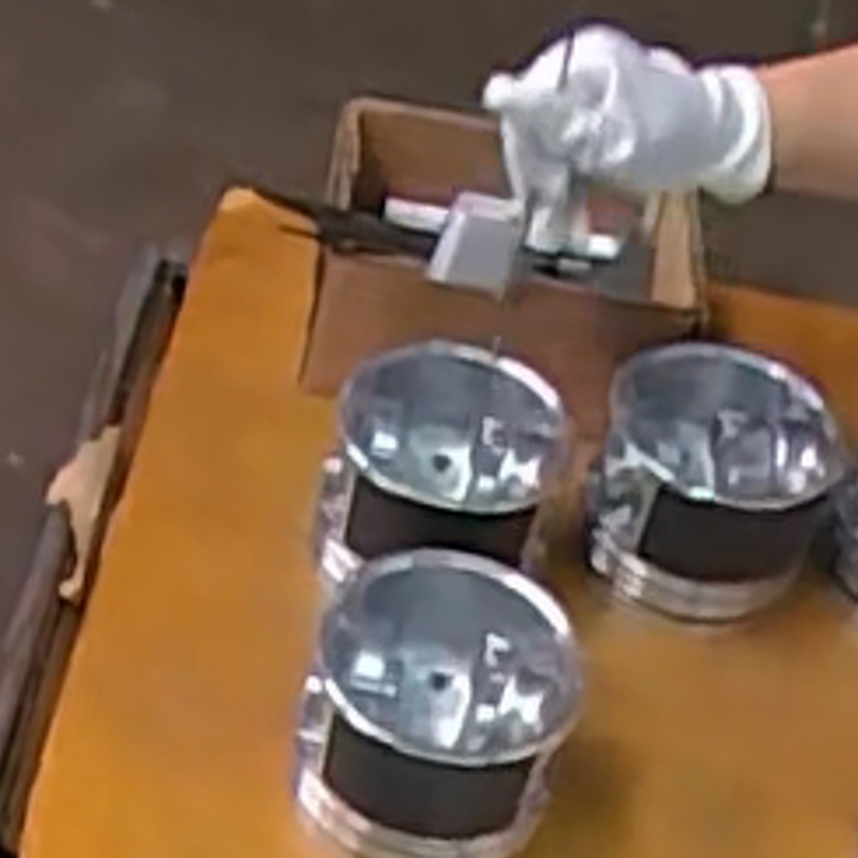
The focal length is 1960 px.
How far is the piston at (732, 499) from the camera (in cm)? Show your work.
Endpoints: (713, 341), (713, 623)
Real size ≈ 14.1 cm
Apparent size = 623 - 341 = 282 px
Depth = focal length × real size / apparent size = 1960 × 14.1 / 282 = 98.0 cm
